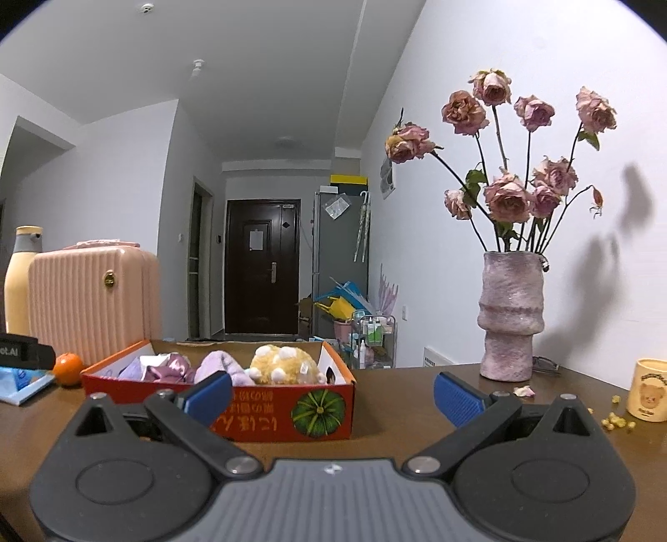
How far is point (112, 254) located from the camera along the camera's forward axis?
41.9 centimetres

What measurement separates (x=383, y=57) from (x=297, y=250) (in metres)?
3.248

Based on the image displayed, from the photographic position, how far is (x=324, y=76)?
2.166 metres

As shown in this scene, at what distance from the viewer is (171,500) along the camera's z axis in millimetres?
41

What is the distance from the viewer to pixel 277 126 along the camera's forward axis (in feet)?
10.302

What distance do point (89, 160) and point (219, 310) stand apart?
284.7cm

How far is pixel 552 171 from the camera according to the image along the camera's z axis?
0.367 meters

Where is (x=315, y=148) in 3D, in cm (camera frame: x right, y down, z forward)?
(-26.0, -206.1, 382.8)

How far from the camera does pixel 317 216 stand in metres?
2.966

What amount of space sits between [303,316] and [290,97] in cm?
285.8

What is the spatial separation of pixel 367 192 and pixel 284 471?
3.161 meters

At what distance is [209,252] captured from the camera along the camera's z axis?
392.5 centimetres

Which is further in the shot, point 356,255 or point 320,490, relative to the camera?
point 356,255

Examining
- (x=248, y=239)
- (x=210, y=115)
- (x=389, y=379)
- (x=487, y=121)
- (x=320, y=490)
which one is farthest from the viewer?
(x=248, y=239)

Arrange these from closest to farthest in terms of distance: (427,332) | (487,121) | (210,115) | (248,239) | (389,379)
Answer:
(487,121), (389,379), (427,332), (210,115), (248,239)

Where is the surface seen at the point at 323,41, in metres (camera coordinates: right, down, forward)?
(-0.084, -1.910, 1.687)

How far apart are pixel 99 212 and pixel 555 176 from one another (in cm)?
332.5

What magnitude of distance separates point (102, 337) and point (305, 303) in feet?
12.842

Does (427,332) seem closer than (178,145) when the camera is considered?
Yes

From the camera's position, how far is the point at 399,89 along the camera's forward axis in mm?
1805

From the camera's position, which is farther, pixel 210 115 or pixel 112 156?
pixel 210 115

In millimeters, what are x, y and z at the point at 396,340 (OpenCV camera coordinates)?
(411, 261, 2025)

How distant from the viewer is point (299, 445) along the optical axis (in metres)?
0.307
